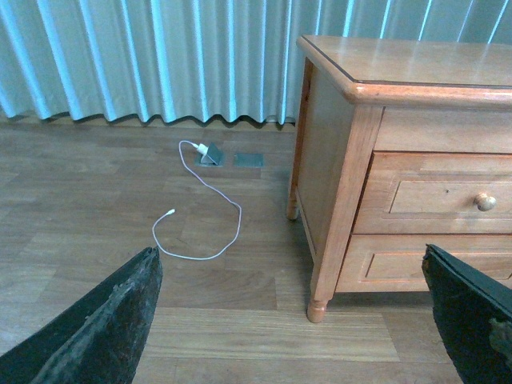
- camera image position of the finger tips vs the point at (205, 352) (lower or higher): Higher.
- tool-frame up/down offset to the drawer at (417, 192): Down 16.0 cm.
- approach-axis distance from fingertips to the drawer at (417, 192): 33.2 cm.
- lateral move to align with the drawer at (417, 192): Right 23.0 cm.
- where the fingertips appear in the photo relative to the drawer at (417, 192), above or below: Below.
